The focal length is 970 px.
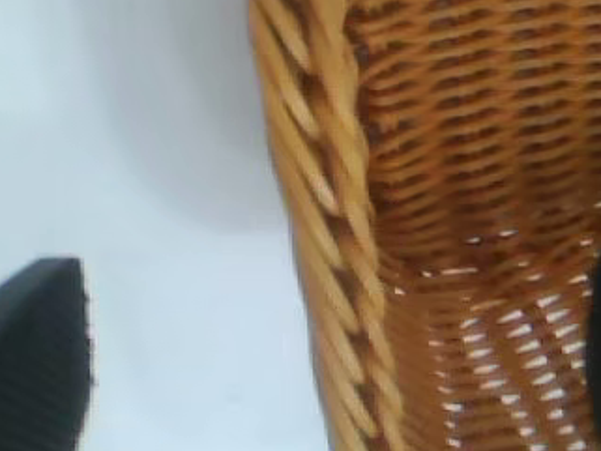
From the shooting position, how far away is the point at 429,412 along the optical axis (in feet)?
0.78

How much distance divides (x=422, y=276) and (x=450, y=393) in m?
0.04

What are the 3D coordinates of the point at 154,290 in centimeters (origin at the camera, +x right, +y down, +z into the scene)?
(-3.8, 1.7, 26.0)

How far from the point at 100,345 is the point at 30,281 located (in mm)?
154

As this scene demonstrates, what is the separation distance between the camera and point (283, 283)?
27.1 centimetres

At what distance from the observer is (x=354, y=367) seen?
186 mm

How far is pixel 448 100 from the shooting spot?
25.9cm

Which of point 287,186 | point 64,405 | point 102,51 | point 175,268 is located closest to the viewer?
point 64,405

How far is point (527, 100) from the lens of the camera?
0.26 m

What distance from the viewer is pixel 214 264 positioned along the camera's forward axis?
0.26 metres

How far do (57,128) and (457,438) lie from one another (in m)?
0.12

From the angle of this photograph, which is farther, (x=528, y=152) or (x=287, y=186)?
(x=528, y=152)

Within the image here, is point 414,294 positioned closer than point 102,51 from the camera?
No

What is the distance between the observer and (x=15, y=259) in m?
0.25

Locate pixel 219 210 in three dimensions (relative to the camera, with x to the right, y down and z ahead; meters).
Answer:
(-0.021, -0.004, 0.258)

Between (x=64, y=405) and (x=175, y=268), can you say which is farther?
(x=175, y=268)

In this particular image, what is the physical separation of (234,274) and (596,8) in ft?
0.40

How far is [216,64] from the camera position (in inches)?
9.57

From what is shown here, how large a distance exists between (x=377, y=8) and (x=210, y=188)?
0.06 m

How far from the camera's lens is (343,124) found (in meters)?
0.17

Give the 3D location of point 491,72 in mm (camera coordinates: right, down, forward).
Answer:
(52, -42, 259)

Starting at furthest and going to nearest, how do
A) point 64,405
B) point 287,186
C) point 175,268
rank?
point 175,268, point 287,186, point 64,405

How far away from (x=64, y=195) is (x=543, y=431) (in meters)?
0.13
